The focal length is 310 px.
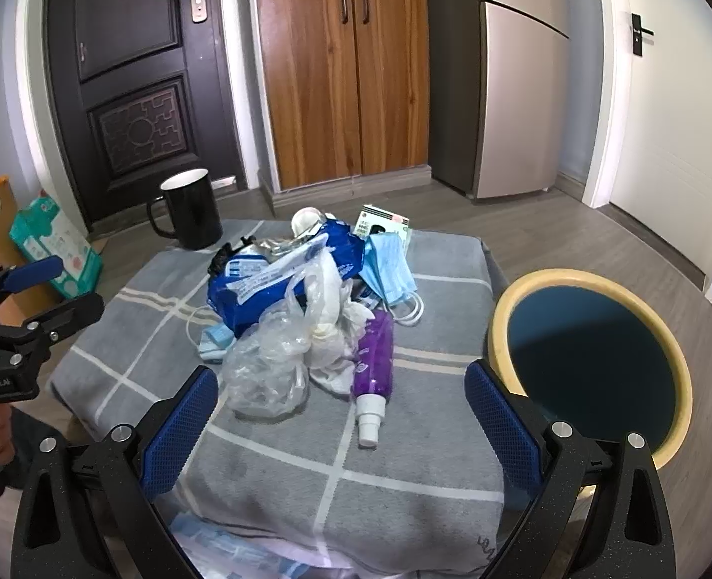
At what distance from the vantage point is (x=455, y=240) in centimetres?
42.4

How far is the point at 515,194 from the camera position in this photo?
107.8 centimetres

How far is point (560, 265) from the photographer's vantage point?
0.759m

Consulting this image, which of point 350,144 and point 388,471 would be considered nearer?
point 388,471

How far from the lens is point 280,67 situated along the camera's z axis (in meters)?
0.715

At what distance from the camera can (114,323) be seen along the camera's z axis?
1.045ft

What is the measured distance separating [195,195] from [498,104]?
0.957 metres

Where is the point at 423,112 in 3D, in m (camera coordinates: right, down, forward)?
(0.257, -0.650, 0.983)

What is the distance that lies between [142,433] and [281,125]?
3.149 feet

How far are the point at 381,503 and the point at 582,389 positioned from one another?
0.361 m

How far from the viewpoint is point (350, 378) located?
0.253 m

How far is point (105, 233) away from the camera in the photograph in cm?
108.6

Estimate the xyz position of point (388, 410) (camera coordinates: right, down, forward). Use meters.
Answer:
(0.027, 0.099, 0.237)

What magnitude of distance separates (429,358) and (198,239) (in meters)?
0.387

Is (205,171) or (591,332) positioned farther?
(205,171)

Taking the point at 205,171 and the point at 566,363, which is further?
the point at 205,171

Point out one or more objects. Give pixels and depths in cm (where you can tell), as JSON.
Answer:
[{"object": "clear plastic bag", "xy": [267, 355]}, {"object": "purple spray bottle", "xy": [374, 359], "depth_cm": 24.4}, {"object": "round bin", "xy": [587, 351], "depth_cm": 33.2}]

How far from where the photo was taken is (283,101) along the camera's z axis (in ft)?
2.585
